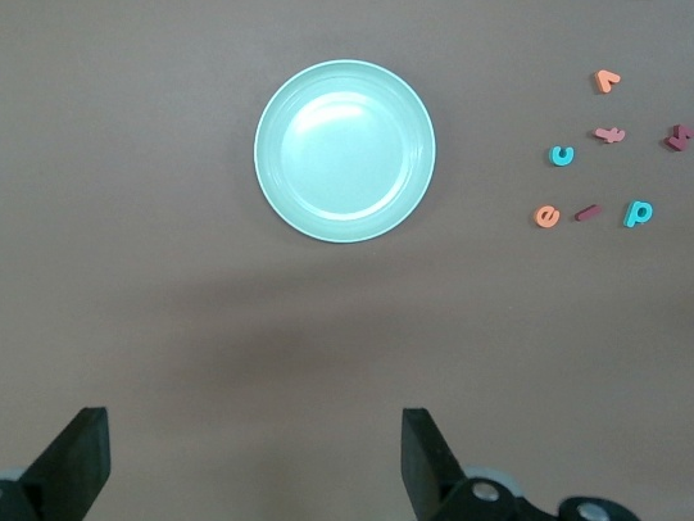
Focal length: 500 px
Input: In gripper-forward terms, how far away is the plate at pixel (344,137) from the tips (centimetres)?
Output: 40.8 centimetres
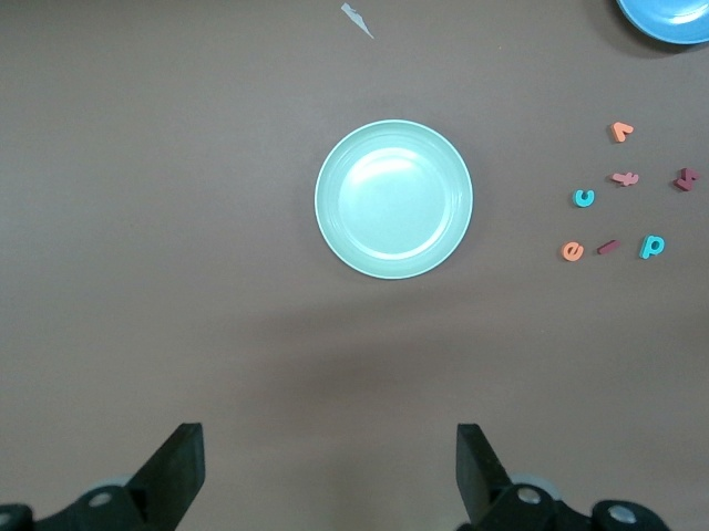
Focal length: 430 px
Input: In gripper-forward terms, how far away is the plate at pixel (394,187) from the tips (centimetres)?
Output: 40.2 centimetres
